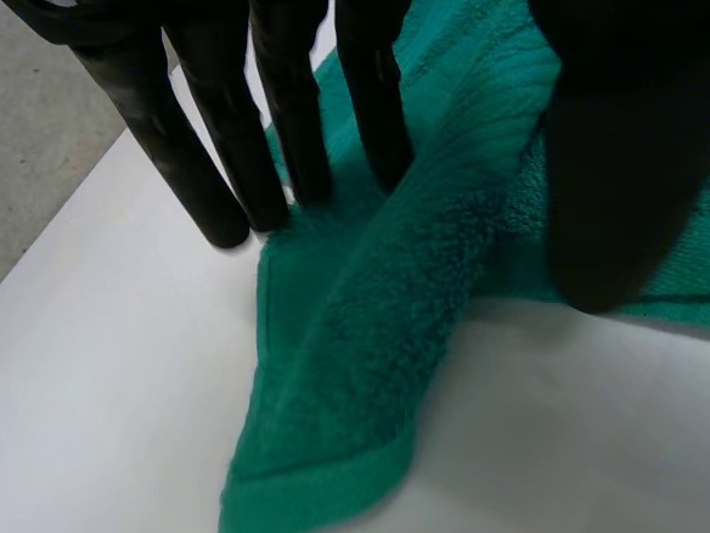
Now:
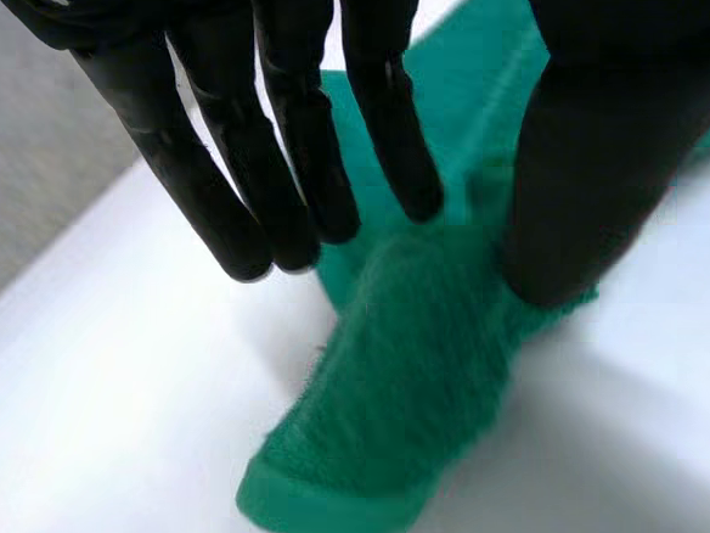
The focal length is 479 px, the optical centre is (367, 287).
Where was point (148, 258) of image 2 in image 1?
[46, 382]
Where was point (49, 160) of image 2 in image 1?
out of view
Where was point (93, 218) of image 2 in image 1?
out of view
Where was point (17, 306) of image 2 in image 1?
out of view
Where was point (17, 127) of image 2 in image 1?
out of view
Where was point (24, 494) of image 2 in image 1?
out of view
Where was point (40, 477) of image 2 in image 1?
out of view
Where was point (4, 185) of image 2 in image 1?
out of view
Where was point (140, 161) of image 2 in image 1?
[33, 244]
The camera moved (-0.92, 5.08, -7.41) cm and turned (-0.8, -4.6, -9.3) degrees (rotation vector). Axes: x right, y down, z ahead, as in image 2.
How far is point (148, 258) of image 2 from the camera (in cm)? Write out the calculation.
Same point in image 1: (46, 382)
Lens distortion: small
With the camera's turn undone = (46, 382) rotated by (0.8, 4.6, 9.3) degrees = (90, 323)
Shift in y = 323 - 258 = 65 px
Pixels from centre = 323 - 287 = 36 px
Depth = (focal length * move down - pixels from centre * move ahead) / shift = (479 * 5.08 - 36 * (-7.41)) / 65 = (2433.32 - (-266.76)) / 65 = 2700.08 / 65 = 41.5 cm
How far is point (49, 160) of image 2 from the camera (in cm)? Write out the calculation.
Same point in image 1: out of view, so can't triangulate
Depth by eye ≈ 52.4 cm
